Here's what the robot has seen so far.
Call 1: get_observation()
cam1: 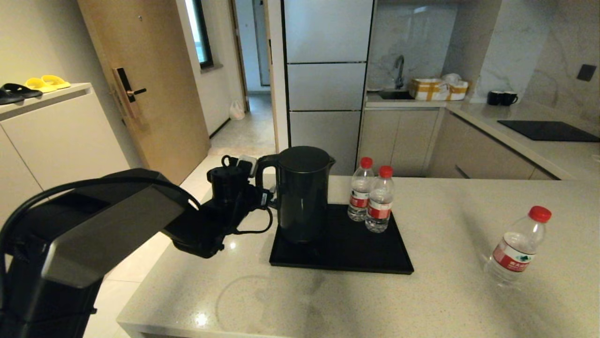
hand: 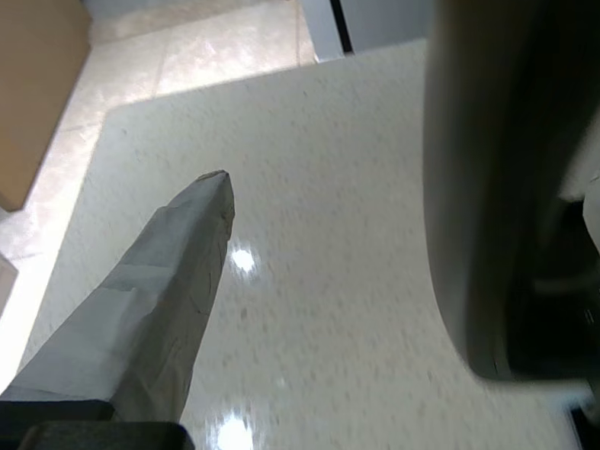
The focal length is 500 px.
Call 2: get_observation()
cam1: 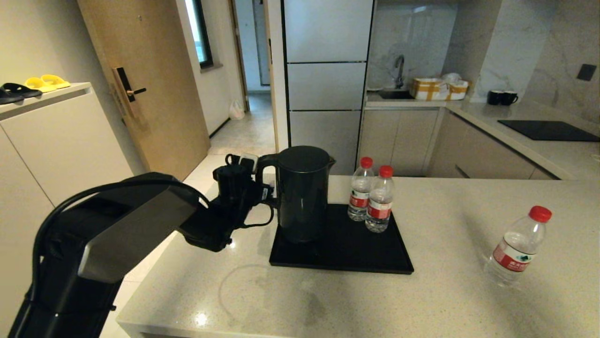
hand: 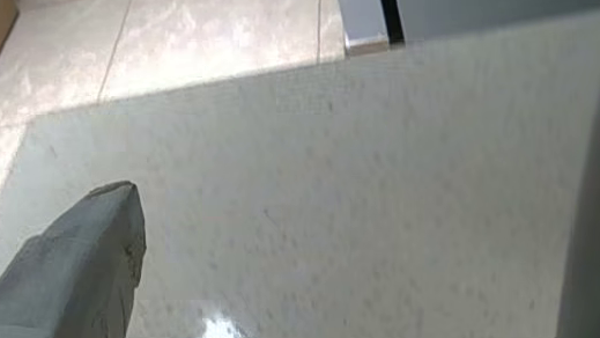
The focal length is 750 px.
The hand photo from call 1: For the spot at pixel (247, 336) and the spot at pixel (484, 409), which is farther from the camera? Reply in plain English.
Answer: Of the two, the spot at pixel (247, 336) and the spot at pixel (484, 409), the farther is the spot at pixel (247, 336).
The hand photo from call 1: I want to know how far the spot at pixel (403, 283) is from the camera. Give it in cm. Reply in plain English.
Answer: The range from the camera to the spot at pixel (403, 283) is 26.8 cm.
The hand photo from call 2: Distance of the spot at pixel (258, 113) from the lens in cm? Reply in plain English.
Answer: The spot at pixel (258, 113) has a depth from the camera of 39.3 cm.
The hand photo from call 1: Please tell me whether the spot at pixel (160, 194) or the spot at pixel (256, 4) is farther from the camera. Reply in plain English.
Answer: Ranking the spot at pixel (160, 194) and the spot at pixel (256, 4) by depth, the farther comes out as the spot at pixel (256, 4).
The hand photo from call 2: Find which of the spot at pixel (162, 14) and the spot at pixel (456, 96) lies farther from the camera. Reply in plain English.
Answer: Between the spot at pixel (162, 14) and the spot at pixel (456, 96), the one lying at greater depth is the spot at pixel (162, 14).
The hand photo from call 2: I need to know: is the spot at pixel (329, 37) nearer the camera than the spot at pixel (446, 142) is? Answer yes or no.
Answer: no
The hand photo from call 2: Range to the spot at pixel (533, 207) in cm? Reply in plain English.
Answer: The camera depth at the spot at pixel (533, 207) is 29.8 cm.
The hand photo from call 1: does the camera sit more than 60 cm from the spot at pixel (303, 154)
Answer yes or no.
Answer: no
